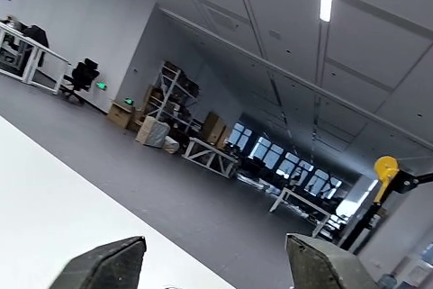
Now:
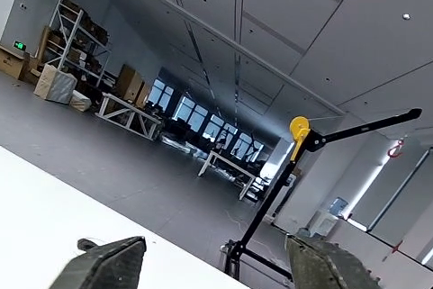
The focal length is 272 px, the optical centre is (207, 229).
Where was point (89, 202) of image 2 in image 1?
[174, 244]
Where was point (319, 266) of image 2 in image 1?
on the gripper
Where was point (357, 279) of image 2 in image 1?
on the gripper
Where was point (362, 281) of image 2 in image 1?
on the gripper
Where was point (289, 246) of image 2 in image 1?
on the gripper
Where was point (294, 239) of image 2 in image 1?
on the gripper
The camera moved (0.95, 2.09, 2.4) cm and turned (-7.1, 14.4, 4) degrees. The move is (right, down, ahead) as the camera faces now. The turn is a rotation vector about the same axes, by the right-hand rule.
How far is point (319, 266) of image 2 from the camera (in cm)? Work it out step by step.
In image 1: it moves with the camera, so can't triangulate
Depth by eye ≈ 7.3 cm
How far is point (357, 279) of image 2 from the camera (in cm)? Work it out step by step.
In image 1: it moves with the camera, so can't triangulate
Depth by eye ≈ 6.5 cm
